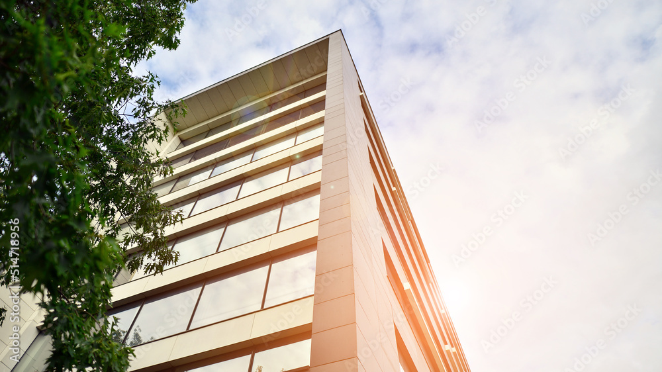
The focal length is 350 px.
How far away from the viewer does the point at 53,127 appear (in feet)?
14.2

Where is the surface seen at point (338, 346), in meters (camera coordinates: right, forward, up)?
(0.13, 6.25, -2.84)

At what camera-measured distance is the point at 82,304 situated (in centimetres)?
481

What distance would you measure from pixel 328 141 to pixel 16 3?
29.7 ft

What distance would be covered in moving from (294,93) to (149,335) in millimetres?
16365

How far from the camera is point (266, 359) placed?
25.7ft

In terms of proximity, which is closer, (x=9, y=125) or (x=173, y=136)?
(x=9, y=125)

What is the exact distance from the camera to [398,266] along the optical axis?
15.3m

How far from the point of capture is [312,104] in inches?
772

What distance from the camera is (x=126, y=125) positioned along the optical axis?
7.85 metres

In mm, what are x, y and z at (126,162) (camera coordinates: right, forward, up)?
(-4093, 7043, 469)

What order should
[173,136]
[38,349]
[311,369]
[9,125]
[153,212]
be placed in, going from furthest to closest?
[173,136] > [38,349] > [153,212] > [311,369] > [9,125]

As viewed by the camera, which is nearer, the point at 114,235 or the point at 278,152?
the point at 114,235

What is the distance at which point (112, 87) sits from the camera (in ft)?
22.3

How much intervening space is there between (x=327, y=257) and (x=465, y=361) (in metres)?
34.9

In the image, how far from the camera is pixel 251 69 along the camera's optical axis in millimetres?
22922

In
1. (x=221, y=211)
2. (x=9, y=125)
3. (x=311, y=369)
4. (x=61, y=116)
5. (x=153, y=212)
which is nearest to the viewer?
(x=9, y=125)

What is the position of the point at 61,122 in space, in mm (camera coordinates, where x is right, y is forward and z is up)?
(-3476, 4555, 817)

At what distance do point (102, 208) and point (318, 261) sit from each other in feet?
15.0

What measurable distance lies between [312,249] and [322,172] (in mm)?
2373

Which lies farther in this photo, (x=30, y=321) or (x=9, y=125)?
(x=30, y=321)

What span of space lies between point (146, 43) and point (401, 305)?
12.3m

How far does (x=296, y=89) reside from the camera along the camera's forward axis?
2261 centimetres
